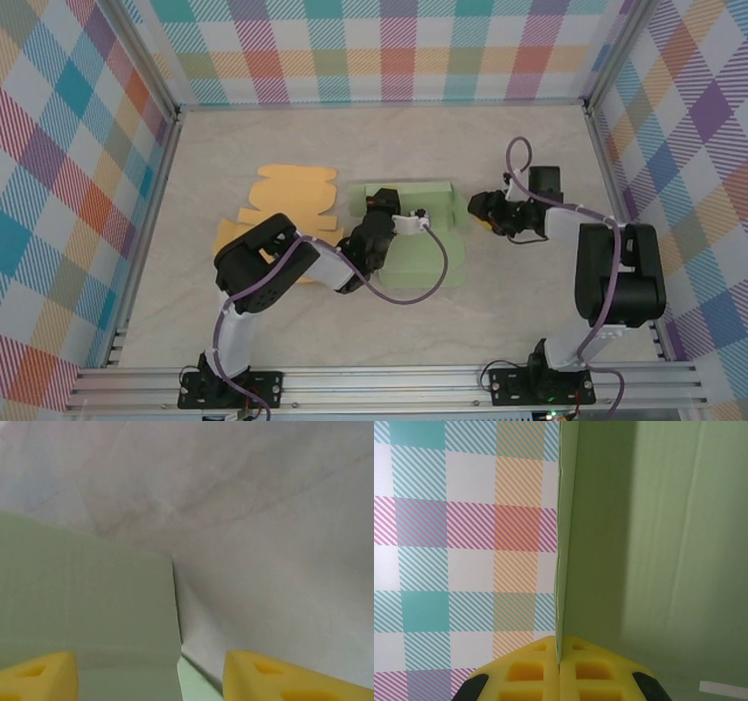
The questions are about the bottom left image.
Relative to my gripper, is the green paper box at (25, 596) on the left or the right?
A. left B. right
A.
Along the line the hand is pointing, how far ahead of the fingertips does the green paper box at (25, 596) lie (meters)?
0.026 meters
